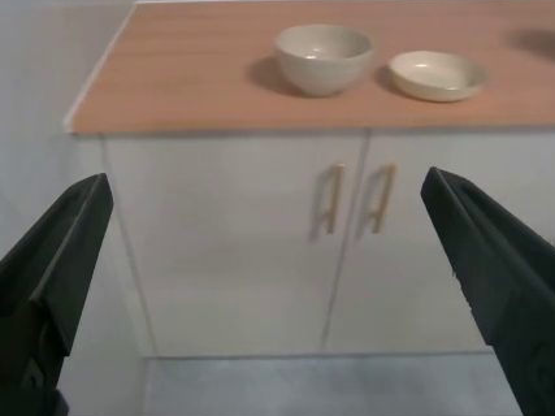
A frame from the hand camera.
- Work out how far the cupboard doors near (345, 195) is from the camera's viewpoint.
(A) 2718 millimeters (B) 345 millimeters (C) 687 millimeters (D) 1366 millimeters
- (C)
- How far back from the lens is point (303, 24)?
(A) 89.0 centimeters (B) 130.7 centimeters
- (A)
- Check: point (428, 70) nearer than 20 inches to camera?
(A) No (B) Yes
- (A)
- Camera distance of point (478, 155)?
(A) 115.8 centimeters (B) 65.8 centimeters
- (B)
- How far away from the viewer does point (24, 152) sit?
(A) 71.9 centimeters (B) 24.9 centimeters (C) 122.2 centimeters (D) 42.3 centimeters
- (D)
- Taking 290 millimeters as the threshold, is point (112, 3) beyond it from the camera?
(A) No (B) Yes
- (B)
